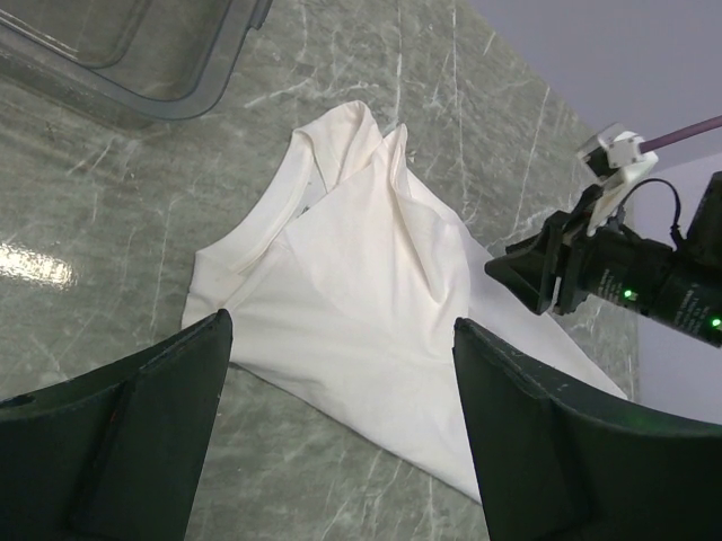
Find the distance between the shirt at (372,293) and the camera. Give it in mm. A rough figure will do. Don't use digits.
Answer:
Four hundred eighteen millimetres
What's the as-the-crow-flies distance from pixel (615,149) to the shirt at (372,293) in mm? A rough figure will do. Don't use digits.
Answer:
Two hundred twenty-eight millimetres
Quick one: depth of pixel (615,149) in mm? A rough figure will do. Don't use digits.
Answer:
Three hundred sixteen millimetres
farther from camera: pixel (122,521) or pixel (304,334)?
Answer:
Pixel (304,334)
